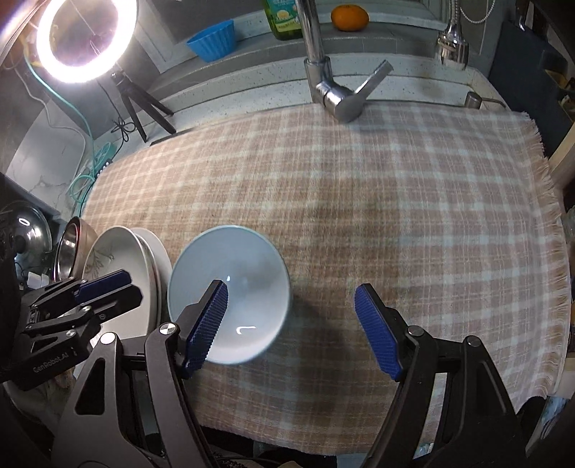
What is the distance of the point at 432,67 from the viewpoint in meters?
0.28

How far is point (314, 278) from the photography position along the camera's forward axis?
0.20 m

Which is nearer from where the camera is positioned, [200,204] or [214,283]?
[214,283]

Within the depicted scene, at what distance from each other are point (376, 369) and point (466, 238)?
0.16 meters

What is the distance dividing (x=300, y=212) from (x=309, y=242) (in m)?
0.03

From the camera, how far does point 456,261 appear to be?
17.2 cm

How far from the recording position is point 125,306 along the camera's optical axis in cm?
12.6

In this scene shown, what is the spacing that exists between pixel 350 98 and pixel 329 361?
0.927 ft

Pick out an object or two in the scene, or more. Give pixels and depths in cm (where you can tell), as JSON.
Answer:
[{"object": "chrome faucet", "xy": [323, 83], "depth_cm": 24.8}, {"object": "tripod", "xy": [134, 97], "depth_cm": 31.7}, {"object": "orange", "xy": [348, 18]}, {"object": "blue cup", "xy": [213, 39]}, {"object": "pale blue bowl", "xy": [230, 288]}]

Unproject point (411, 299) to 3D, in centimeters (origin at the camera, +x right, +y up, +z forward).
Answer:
(11.3, -6.6, 17.4)

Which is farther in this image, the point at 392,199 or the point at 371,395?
the point at 392,199

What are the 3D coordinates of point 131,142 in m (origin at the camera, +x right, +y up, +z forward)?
(-0.448, 0.241, 0.480)

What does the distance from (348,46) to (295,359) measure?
0.49m

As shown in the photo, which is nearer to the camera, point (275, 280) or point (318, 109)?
point (275, 280)

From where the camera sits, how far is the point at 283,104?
0.36 m

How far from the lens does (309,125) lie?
27.5 cm

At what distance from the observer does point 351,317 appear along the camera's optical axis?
0.600 ft

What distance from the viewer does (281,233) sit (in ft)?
0.74
